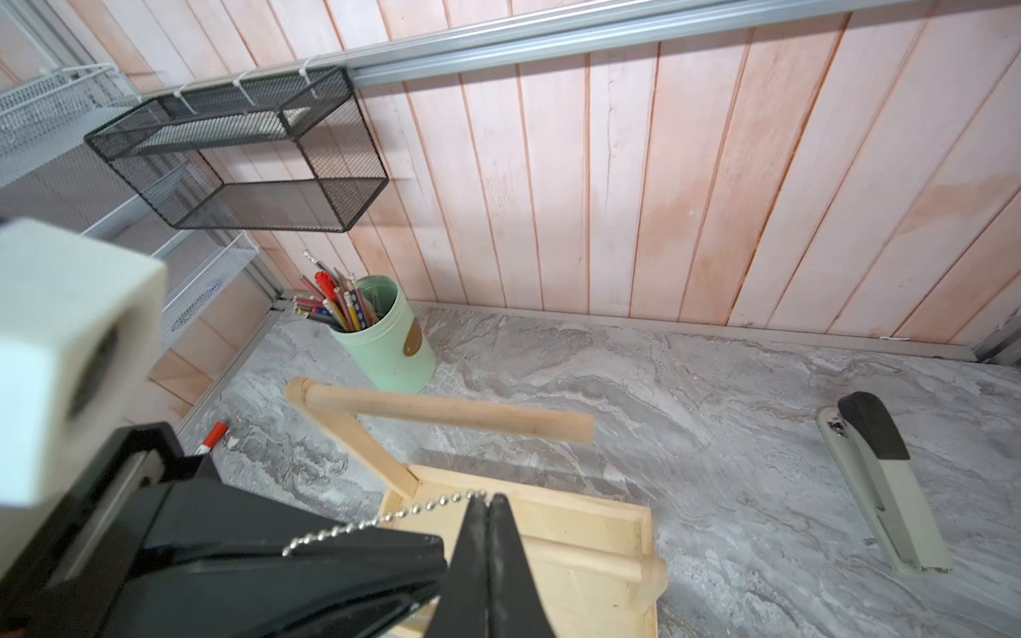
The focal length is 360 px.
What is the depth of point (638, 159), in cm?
41.5
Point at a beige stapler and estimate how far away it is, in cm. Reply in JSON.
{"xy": [856, 426], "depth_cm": 37.2}
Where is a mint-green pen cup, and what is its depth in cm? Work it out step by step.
Pixel: (388, 349)
Edge pixels: (356, 362), (414, 314)
Apparent span = sqrt((414 - 356)**2 + (362 - 314)**2) = 75 px
Real span ~ 10.0 cm
Depth = focal length * real span / apparent span = 360 * 10.0 / 75 = 48.0 cm
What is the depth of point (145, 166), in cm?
50.7
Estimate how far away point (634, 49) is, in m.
0.347
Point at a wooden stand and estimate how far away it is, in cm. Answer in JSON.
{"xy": [597, 565], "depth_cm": 26.0}
